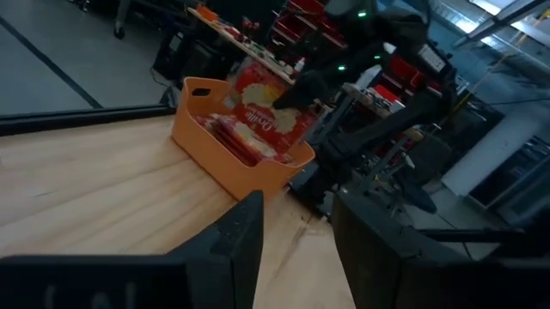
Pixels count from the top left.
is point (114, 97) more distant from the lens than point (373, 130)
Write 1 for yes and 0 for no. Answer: 1
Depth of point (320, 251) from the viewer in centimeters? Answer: 53.5 centimeters
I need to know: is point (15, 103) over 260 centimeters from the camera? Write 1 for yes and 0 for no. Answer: 0
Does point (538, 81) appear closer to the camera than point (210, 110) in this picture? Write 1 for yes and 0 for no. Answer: 0
